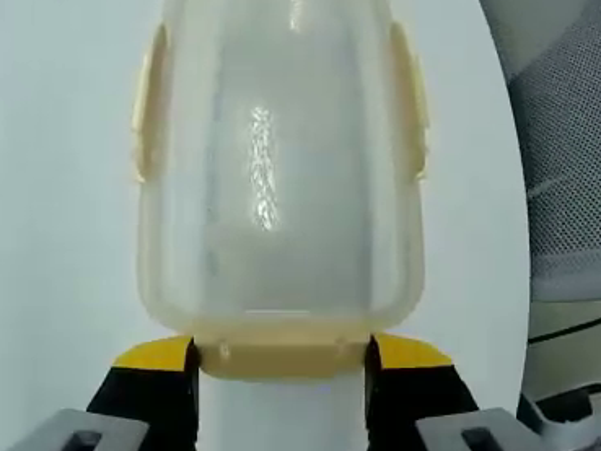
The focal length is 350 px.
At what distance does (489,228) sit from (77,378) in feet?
1.129

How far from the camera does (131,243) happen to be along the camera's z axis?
0.759 ft

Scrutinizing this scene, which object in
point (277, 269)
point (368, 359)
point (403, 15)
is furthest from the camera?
point (403, 15)

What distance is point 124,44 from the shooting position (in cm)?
25.3

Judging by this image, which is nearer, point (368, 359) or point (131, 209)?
point (368, 359)

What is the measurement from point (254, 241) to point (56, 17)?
0.351m

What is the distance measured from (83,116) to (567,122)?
0.422 metres

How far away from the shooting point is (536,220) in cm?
25.2

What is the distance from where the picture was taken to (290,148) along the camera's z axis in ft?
0.622

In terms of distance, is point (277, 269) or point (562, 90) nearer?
point (277, 269)

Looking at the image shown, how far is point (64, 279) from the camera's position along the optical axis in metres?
0.227

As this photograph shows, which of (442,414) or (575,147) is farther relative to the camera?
(575,147)

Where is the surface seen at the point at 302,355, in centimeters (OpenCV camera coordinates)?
(0.1, 4.6, 11.6)

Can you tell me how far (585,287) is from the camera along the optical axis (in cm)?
20.7

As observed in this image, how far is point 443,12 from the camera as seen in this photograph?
26.1cm

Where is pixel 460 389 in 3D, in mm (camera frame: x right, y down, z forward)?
(41, 44, 76)

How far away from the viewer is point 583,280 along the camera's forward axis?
0.210m

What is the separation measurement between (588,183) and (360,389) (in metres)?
0.239

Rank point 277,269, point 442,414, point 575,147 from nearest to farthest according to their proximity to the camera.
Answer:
1. point 442,414
2. point 277,269
3. point 575,147

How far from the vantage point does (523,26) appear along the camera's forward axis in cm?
25.7

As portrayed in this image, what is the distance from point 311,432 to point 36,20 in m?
0.497

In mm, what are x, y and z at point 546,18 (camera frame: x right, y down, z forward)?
(242, -188, 224)

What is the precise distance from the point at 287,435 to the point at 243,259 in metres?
0.140
